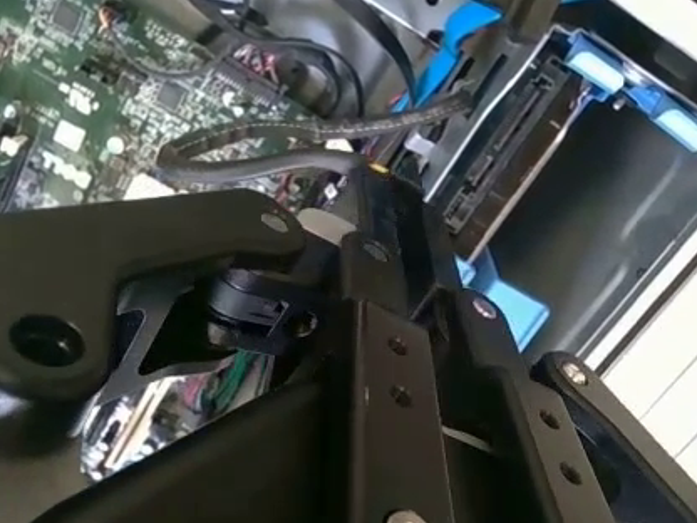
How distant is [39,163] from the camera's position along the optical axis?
34.4 centimetres

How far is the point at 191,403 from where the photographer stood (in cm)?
31.4

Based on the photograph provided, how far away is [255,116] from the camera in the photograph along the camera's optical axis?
32.8 centimetres

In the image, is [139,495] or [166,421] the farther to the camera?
[166,421]

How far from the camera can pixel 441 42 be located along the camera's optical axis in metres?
0.232

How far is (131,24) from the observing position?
0.315m

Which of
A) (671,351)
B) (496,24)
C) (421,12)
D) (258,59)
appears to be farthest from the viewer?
(671,351)

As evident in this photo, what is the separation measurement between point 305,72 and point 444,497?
0.911ft

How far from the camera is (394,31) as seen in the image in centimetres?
24.6

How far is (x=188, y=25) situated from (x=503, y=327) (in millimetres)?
257

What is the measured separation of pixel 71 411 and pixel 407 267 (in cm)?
8.7

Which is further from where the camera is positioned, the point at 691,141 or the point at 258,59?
the point at 258,59

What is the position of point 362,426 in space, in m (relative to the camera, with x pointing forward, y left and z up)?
(0.077, -0.002, -0.019)

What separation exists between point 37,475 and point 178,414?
347 millimetres

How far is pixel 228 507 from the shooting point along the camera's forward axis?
6.9cm

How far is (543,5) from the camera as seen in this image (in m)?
0.147

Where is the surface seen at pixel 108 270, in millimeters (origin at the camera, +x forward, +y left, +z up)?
(84, 30, -1)

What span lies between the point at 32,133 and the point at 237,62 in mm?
114

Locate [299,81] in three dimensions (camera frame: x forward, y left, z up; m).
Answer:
(0.324, 0.024, 0.088)

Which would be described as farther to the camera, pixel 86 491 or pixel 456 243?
pixel 456 243

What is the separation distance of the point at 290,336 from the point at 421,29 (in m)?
0.158

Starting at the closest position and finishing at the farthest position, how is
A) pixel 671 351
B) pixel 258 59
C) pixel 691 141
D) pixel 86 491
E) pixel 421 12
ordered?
pixel 86 491, pixel 691 141, pixel 421 12, pixel 258 59, pixel 671 351

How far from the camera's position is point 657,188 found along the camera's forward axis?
224 millimetres
